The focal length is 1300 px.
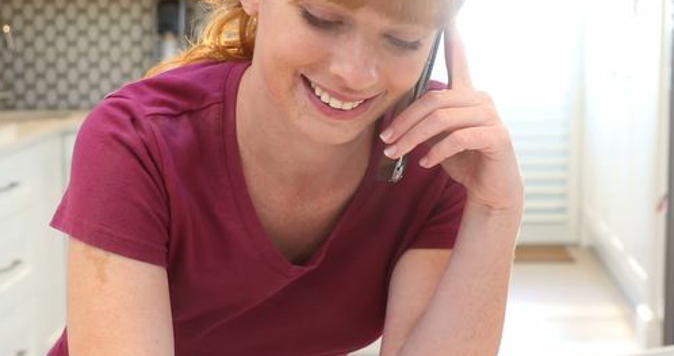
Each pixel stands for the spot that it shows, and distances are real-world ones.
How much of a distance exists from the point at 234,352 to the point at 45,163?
291 centimetres

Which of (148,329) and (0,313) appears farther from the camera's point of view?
(0,313)

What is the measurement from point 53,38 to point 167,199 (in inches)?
149

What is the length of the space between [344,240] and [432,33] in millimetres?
278

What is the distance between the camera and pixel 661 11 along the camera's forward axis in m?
4.44

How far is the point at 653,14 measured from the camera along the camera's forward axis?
464cm

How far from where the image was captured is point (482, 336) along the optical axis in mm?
1270

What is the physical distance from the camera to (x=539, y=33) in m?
6.60

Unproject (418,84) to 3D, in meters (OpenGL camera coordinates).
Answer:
(0.08, 0.09, -1.24)

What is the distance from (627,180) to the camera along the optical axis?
5.28 meters

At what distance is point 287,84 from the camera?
1140mm

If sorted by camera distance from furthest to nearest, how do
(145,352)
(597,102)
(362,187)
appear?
1. (597,102)
2. (362,187)
3. (145,352)

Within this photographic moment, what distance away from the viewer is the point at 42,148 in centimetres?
412

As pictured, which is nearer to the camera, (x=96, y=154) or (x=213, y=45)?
(x=96, y=154)

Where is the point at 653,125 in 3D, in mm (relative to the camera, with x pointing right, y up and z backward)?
(1132, 189, -4646)

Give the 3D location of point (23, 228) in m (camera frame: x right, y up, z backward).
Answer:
(-0.95, -0.15, -3.95)

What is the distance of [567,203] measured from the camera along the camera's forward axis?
22.2ft

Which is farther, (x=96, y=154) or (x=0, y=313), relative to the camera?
(x=0, y=313)

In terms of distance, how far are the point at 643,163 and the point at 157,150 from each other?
3902mm

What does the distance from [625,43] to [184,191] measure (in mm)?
4375

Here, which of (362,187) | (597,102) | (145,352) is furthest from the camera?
(597,102)

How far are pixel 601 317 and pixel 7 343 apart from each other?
2560mm

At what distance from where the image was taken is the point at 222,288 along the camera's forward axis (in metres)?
1.29
